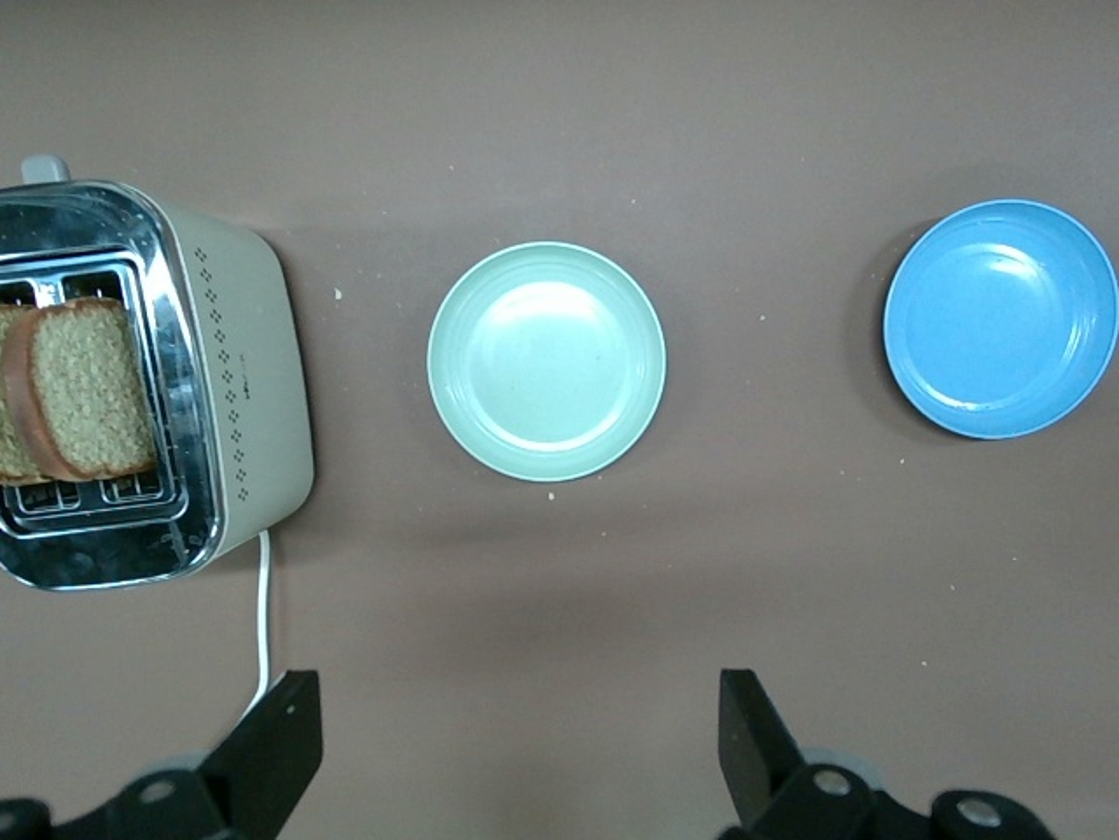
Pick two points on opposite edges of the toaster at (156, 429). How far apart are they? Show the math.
Actual size ~ 23.4 cm
Edge pixels: (156, 202), (156, 580)
Size in pixels = 580 - 202 = 378 px
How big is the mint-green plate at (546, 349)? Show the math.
Actual size ~ 19.9 cm
Edge pixels: (547, 242), (547, 480)
Size in pixels = 480 - 242 = 238 px
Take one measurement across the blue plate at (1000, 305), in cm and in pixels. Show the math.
Actual size ~ 19.8 cm
Edge pixels: (1001, 200), (1001, 436)
Size in pixels = 436 - 200 = 236 px
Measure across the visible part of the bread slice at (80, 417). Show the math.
Actual size ~ 9.9 cm
Edge pixels: (55, 307), (94, 478)
Size in pixels = sqrt((94 - 55)**2 + (478 - 307)**2) = 175 px
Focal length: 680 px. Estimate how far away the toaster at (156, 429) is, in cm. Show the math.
Distance from the camera = focal length * actual size / size in pixels = 680 * 23.4 / 378 = 42.1 cm
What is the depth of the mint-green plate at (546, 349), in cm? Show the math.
Distance from the camera = focal length * actual size / size in pixels = 680 * 19.9 / 238 = 56.9 cm
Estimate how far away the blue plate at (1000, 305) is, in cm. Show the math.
Distance from the camera = focal length * actual size / size in pixels = 680 * 19.8 / 236 = 57.1 cm
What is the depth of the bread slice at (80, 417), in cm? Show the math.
Distance from the camera = focal length * actual size / size in pixels = 680 * 9.9 / 175 = 38.5 cm
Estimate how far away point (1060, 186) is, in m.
0.570
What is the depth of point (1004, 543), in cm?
60.7
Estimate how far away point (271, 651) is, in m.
0.620
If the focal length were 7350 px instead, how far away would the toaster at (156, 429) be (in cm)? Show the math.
Distance from the camera = focal length * actual size / size in pixels = 7350 * 23.4 / 378 = 455.0 cm
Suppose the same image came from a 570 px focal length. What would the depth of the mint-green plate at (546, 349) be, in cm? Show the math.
Distance from the camera = focal length * actual size / size in pixels = 570 * 19.9 / 238 = 47.7 cm
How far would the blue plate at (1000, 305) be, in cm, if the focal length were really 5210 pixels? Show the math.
Distance from the camera = focal length * actual size / size in pixels = 5210 * 19.8 / 236 = 437.1 cm
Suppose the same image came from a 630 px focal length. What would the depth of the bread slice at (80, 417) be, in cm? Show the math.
Distance from the camera = focal length * actual size / size in pixels = 630 * 9.9 / 175 = 35.6 cm
